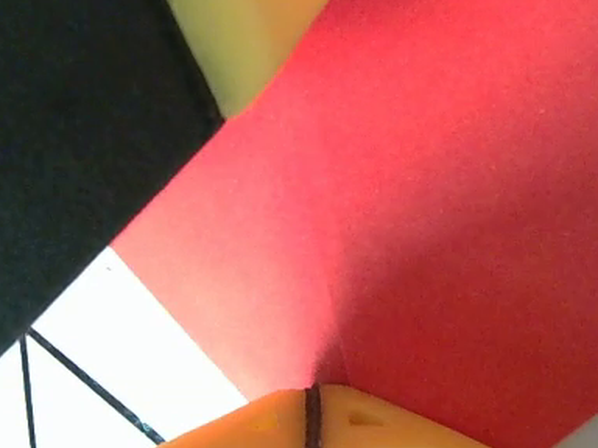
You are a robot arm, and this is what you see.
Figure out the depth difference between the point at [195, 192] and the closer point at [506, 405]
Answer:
24mm
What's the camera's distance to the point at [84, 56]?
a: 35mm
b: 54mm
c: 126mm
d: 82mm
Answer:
a
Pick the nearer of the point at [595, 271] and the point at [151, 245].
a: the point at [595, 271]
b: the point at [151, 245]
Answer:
a
